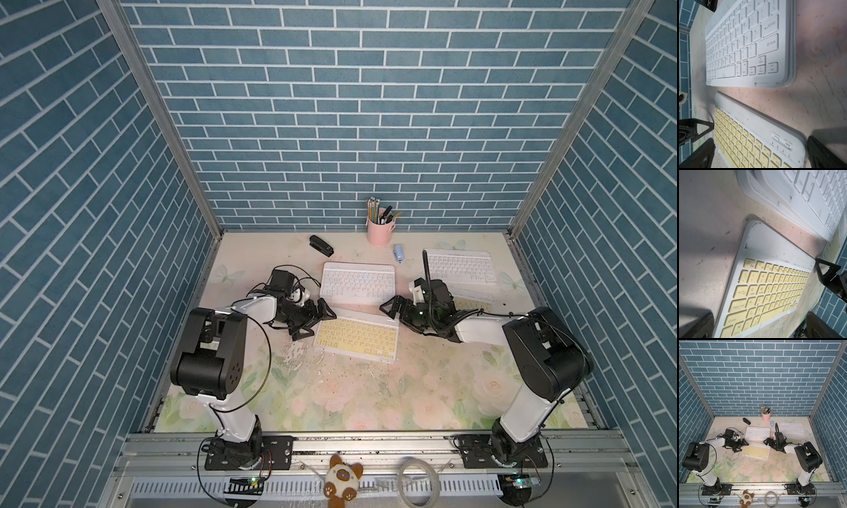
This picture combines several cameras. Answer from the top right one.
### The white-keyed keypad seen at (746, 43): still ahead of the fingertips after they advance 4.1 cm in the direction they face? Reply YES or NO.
YES

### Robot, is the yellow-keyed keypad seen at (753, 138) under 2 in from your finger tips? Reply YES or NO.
NO

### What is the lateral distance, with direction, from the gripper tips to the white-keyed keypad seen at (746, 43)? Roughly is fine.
0.02 m to the left.

